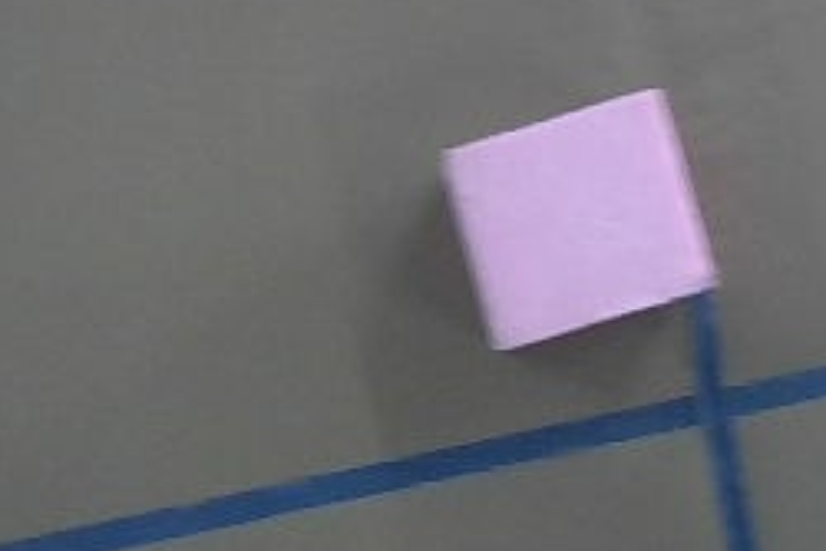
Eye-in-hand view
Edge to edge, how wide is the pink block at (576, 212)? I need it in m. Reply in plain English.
That'd be about 0.065 m.
